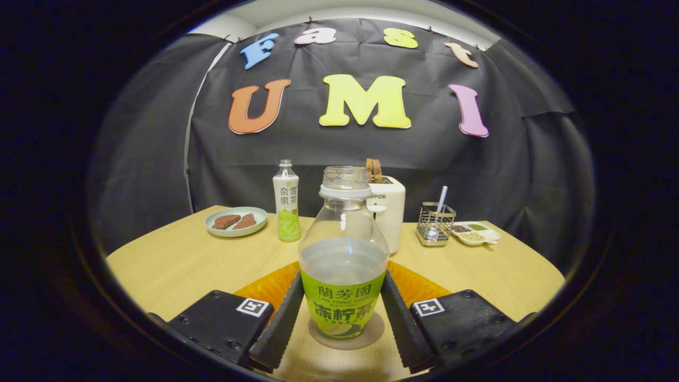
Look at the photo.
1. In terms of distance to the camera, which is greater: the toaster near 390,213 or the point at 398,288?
toaster near 390,213
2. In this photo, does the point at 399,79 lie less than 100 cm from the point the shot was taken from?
yes
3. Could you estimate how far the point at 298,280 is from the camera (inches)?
4.3
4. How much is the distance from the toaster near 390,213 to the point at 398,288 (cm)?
22.9
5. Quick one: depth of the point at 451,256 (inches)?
12.5
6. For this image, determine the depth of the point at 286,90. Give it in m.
0.560
